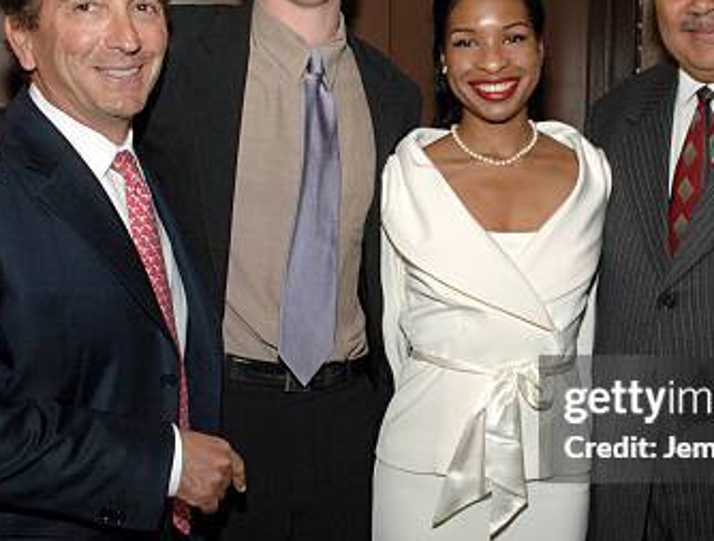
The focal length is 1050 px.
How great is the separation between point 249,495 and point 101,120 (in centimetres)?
80

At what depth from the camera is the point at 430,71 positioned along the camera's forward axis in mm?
3273

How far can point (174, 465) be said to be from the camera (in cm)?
166

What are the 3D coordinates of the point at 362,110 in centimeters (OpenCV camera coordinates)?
(1, -35, 230)

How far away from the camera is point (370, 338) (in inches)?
89.3

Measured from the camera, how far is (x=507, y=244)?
6.82ft

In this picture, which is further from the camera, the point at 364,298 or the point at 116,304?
the point at 364,298

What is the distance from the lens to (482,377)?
2.05 metres

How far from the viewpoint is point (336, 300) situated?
2.14 m

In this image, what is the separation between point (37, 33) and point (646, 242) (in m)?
1.17

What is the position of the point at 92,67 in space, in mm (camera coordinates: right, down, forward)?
(-427, -330, 1730)

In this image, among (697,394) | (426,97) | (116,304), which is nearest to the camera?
(116,304)

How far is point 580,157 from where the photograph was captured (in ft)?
7.15

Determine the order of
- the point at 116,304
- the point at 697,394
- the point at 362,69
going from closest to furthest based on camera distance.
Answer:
the point at 116,304, the point at 697,394, the point at 362,69

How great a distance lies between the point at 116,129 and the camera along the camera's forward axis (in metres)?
1.82

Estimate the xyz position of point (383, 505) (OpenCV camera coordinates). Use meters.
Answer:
(0.06, 0.48, 2.14)

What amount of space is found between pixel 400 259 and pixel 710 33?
758 mm

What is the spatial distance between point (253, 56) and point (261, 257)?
435mm

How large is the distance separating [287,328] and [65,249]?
566 mm

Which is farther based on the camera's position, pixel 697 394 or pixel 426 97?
pixel 426 97

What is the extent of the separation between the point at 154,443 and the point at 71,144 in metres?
0.50

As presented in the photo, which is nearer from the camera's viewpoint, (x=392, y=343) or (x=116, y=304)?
(x=116, y=304)

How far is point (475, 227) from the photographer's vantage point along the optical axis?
205 cm
